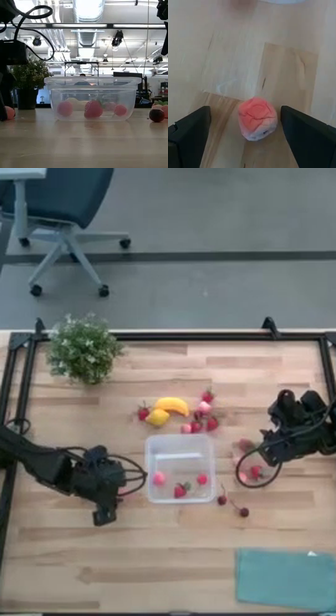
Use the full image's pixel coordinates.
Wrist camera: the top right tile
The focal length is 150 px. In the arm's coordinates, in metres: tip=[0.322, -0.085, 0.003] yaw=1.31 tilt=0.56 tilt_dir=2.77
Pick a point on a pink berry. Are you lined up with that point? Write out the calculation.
Pink berry: pixel (258, 118)
Where the gripper would land: (245, 111)
Gap right in the image ≈ 0.004 m
Gap up in the image ≈ -0.005 m
Image right, in the arm's axes = (cos(yaw), sin(yaw)) = (cos(1.31), sin(1.31)) = (0.258, 0.966)
Image up, in the arm's axes = (-sin(yaw), cos(yaw)) = (-0.966, 0.258)
Move = gap right · image right + gap up · image up = 0.004 · (0.258, 0.966) + (-0.005) · (-0.966, 0.258) = (0.006, 0.003) m
Goal = tip + move = (0.322, -0.085) + (0.006, 0.003) = (0.328, -0.082) m
Length of the move = √(0.006² + 0.003²) = 0.007 m
Lined up (within 0.02 m)? 0.007 < 0.02, so yes
